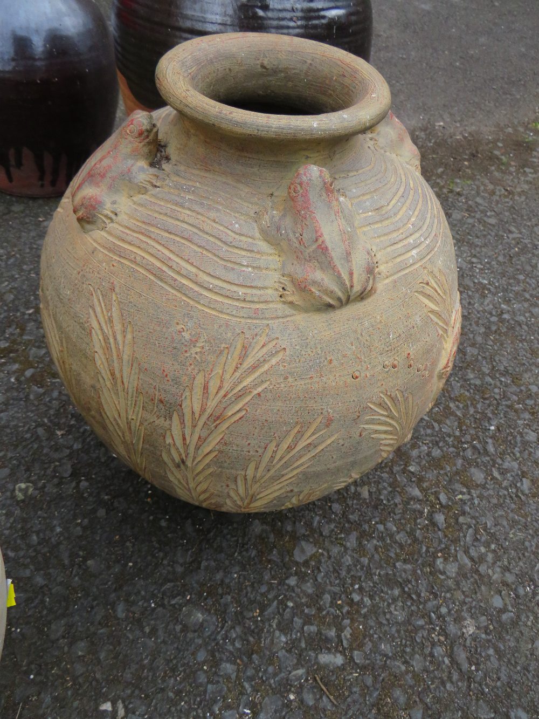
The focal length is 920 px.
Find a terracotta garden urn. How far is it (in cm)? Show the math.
Pixel: (253, 278)
Endpoints: (232, 511), (275, 36)
Span in pixels = sqrt((275 - 232)^2 + (511 - 36)^2) = 477 px
Physical span ≈ 45.4 cm
Depth = focal length * physical span / span in pixels = 920 * 45.4 / 477 = 87.6 cm
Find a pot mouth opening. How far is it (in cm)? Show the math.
Pixel: (273, 86)
Endpoints: (156, 73), (389, 99)
Span in pixels = sqrt((389 - 156)^2 + (99 - 73)^2) = 234 px
Physical span ≈ 24.3 cm
Depth = focal length * physical span / span in pixels = 920 * 24.3 / 234 = 95.5 cm
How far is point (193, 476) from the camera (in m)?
0.909
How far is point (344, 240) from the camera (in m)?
0.847
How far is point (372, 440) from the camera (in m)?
0.913
